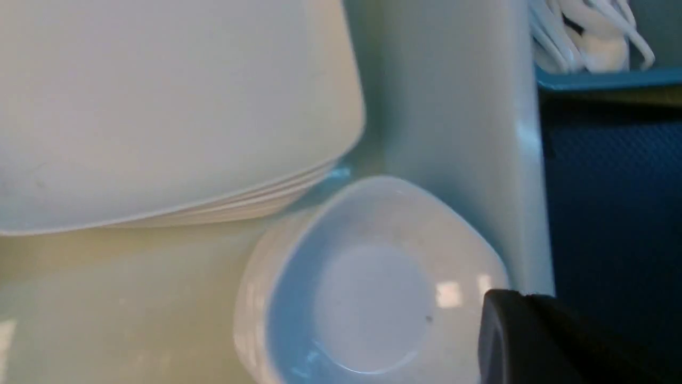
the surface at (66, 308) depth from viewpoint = 309 millimeters
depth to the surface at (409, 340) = 262 millimeters
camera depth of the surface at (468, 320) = 263 millimeters
